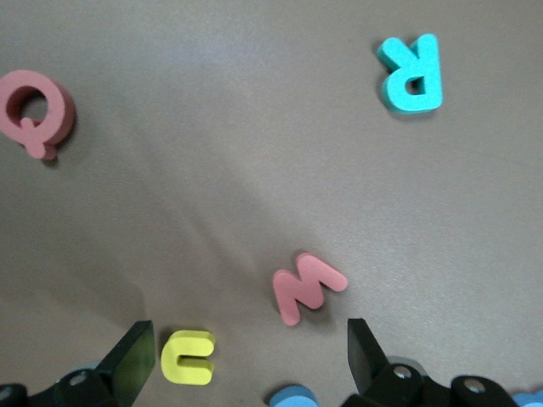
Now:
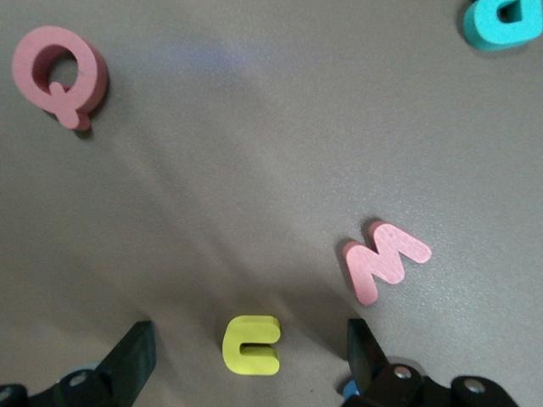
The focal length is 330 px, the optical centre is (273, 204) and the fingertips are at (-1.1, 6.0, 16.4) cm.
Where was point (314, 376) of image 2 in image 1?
[244, 387]
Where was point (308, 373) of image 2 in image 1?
[239, 385]
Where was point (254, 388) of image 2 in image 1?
[187, 396]
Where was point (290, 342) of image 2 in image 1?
[224, 356]
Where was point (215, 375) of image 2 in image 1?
[155, 383]
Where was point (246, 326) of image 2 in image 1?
[184, 339]
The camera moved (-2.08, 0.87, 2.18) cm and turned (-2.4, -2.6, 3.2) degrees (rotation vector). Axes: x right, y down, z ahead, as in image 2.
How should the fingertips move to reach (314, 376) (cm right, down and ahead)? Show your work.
Match in image 1: (244, 387)
Lens distortion: small
Without the rotation = (244, 387) rotated by (2.4, 2.6, -3.2) degrees = (269, 370)
Disparity in x = 269 - 314 = -45 px
Pixels from centre = 269 - 273 = -4 px
Depth = (focal length * move right - pixels from centre * move ahead) / disparity = (330 * (-2.08) - (-4) * 2.18) / (-45) = (-686.4 - (-8.72)) / (-45) = -677.68 / (-45) = 15.1 cm
Right of the camera = (x - centre x) * depth / focal length = (314 - 273) * 15.1 / 330 = 1.9 cm
Down from the camera = (y - centre y) * depth / focal length = (376 - 204) * 15.1 / 330 = 7.9 cm
From the fingertips = (right, down, depth) - fingertips = (1.9, 7.9, 15.1) - (-1.1, 6.0, 16.4) = (3.0, 1.9, -1.3) cm
Would closing now pinch that exact spot? maybe
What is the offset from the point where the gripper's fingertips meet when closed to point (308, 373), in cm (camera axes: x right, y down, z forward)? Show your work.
Match in image 1: (239, 385)
Lens distortion: small
Without the rotation = (239, 385) rotated by (2.4, 2.6, -3.2) degrees = (264, 368)
Disparity in x = 264 - 308 = -44 px
Pixels from centre = 264 - 273 = -9 px
Depth = (focal length * move right - pixels from centre * move ahead) / disparity = (330 * (-2.08) - (-9) * 2.18) / (-44) = (-686.4 - (-19.62)) / (-44) = -666.78 / (-44) = 15.2 cm
Right of the camera = (x - centre x) * depth / focal length = (308 - 273) * 15.2 / 330 = 1.6 cm
Down from the camera = (y - centre y) * depth / focal length = (373 - 204) * 15.2 / 330 = 7.8 cm
From the fingertips = (right, down, depth) - fingertips = (1.6, 7.8, 15.2) - (-1.1, 6.0, 16.4) = (2.7, 1.8, -1.2) cm
Would closing now pinch that exact spot? maybe
